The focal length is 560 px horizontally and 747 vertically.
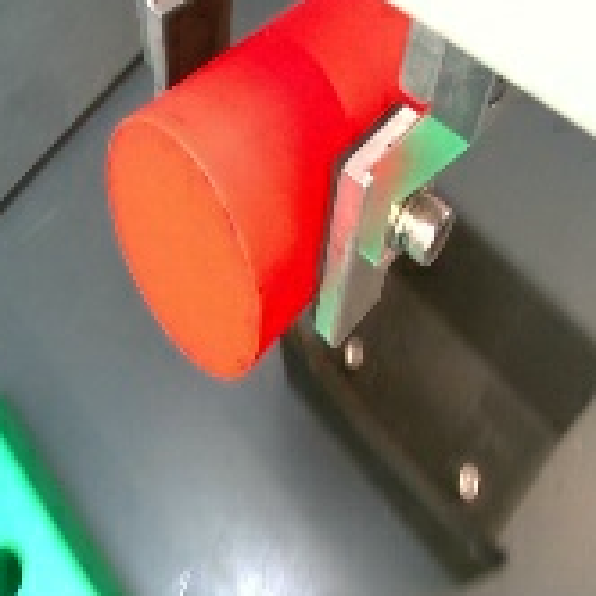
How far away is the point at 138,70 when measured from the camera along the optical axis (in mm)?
405

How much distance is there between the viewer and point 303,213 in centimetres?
12.4

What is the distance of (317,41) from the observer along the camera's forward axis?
140 mm

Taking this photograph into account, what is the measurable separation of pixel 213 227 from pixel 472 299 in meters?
0.223

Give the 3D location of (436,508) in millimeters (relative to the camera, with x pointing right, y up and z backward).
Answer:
(57, -66, -241)

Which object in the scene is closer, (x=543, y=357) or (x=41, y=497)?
(x=41, y=497)

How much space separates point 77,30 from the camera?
1.236 ft

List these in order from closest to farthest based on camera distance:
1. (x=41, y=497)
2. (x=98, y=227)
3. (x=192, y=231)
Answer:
(x=192, y=231), (x=41, y=497), (x=98, y=227)

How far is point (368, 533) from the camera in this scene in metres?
0.295

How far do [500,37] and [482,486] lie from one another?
0.247 m

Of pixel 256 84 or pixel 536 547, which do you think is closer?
pixel 256 84

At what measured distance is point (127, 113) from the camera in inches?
15.51

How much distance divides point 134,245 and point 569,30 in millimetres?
104

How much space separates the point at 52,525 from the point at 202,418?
0.095 meters

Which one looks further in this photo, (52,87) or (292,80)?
(52,87)

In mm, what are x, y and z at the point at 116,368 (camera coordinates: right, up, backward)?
(-110, -32, -331)

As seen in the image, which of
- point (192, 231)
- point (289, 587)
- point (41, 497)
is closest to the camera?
point (192, 231)

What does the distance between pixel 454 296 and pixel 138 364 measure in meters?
0.183

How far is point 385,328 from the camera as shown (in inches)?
12.72

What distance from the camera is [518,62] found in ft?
0.245

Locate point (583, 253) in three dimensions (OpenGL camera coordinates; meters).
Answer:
(0.159, 0.018, -0.339)

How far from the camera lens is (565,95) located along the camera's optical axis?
0.240ft

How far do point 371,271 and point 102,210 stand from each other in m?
0.283
